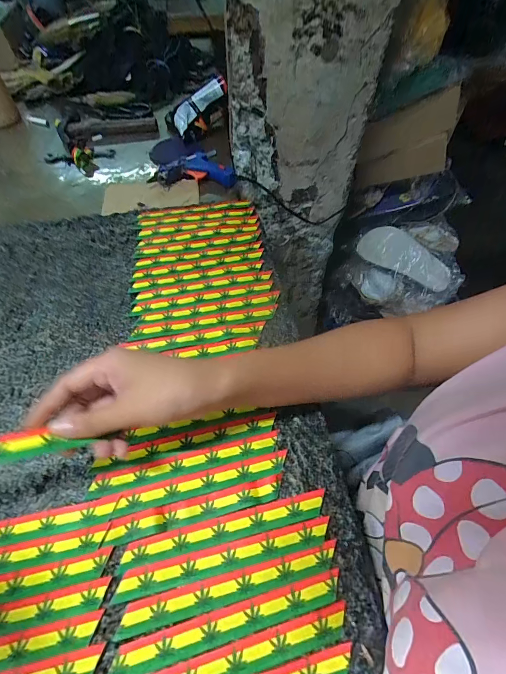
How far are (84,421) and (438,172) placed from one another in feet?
2.78

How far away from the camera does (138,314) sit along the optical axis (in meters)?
0.42

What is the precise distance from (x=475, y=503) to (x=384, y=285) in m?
0.66

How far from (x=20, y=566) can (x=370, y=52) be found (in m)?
0.69

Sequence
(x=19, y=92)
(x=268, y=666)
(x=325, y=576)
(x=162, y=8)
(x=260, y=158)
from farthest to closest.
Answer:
(x=162, y=8) > (x=19, y=92) > (x=260, y=158) > (x=325, y=576) > (x=268, y=666)

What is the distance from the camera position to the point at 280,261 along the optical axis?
764mm

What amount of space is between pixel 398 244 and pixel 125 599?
0.80m

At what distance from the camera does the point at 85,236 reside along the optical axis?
499 millimetres

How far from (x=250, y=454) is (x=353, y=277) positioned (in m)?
0.60

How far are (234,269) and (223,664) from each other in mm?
388

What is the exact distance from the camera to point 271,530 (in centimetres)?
28.9

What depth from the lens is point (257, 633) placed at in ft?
0.82

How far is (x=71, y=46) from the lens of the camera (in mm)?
814

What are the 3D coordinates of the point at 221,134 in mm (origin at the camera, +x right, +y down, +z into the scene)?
(-61, -396, 670)

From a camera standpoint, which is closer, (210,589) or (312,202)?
(210,589)

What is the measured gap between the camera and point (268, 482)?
0.31 meters

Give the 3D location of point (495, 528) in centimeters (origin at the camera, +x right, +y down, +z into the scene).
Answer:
(13.7, 10.8, 19.4)

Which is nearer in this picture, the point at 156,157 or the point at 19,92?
the point at 156,157

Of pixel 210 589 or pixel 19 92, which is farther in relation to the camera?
pixel 19 92

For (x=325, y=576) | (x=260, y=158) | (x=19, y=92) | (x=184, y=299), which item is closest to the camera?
(x=325, y=576)

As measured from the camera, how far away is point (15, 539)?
0.932ft

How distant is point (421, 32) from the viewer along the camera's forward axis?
554mm

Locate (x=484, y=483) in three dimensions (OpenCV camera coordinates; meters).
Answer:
(0.136, 0.087, 0.202)
